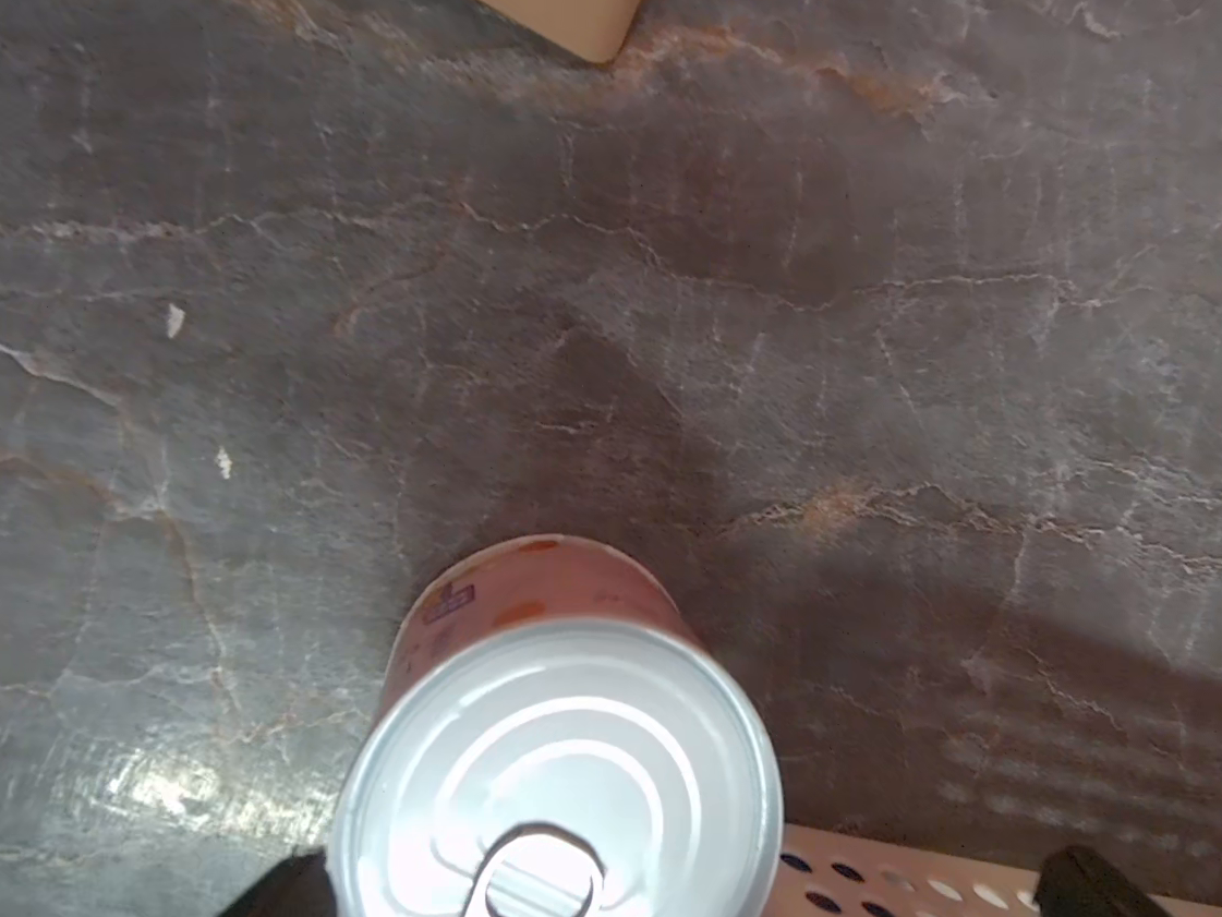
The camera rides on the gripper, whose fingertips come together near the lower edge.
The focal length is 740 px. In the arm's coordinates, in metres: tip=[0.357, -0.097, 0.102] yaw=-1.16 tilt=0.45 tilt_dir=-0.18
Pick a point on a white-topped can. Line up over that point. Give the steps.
White-topped can: pixel (558, 810)
Where the gripper would land: (638, 767)
Offset right in the picture ≈ -0.014 m
Offset up in the picture ≈ -0.006 m
Picture right, in the arm's axes = (cos(yaw), sin(yaw)) = (cos(-1.16), sin(-1.16)) = (0.399, -0.917)
Picture up, in the arm's axes = (-sin(yaw), cos(yaw)) = (0.917, 0.399)
Move = offset right · picture right + offset up · picture up = -0.014 · (0.399, -0.917) + (-0.006) · (0.917, 0.399) = (-0.011, 0.010) m
Target = tip + move = (0.357, -0.097) + (-0.011, 0.010) = (0.346, -0.087) m
Length of the move = √((-0.011)² + 0.010²) = 0.015 m
Lined up before moving (within 0.02 m)? 0.015 < 0.02, so yes
